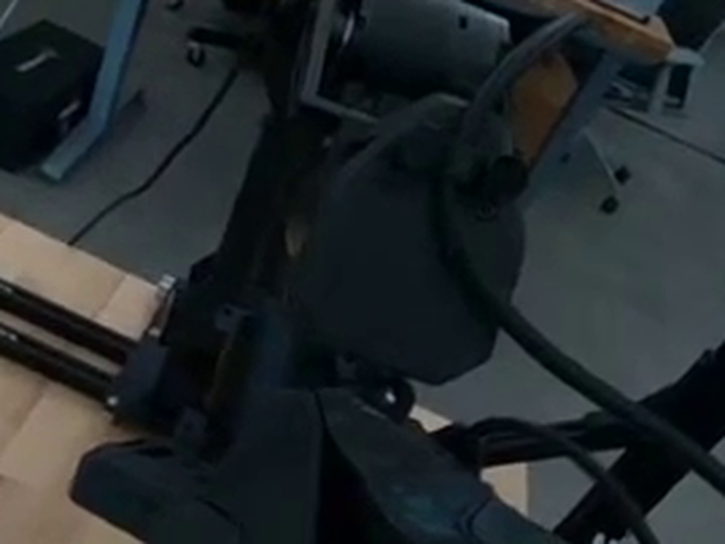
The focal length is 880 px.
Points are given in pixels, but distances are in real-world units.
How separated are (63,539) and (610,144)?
14.111 feet

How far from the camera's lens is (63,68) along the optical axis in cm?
258.0

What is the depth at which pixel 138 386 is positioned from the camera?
29.47 inches

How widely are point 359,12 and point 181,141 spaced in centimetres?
273.6

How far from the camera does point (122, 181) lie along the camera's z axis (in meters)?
2.622

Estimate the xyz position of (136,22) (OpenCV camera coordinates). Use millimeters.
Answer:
(-680, -747, 2554)

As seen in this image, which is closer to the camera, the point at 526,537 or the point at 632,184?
the point at 526,537

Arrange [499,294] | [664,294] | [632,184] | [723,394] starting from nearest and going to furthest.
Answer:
1. [499,294]
2. [723,394]
3. [664,294]
4. [632,184]

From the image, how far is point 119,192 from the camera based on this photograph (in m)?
2.565

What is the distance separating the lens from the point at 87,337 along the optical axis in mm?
808

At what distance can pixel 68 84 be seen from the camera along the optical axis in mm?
2527

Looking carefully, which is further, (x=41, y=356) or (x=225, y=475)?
(x=41, y=356)

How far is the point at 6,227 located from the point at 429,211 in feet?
2.481

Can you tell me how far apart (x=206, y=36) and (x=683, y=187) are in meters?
2.479

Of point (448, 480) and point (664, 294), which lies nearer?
point (448, 480)

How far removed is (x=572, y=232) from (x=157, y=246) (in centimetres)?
181.7

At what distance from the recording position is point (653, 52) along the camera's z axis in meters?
2.294

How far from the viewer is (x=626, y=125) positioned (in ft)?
16.240

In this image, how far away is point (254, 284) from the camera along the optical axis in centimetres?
66.1

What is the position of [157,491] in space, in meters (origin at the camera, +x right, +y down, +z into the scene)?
(-0.060, 0.064, 0.250)

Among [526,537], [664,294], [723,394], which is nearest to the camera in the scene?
[526,537]

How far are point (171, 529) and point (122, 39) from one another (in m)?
2.693

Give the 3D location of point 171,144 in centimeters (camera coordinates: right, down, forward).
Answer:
(-65.5, -43.5, 291.8)
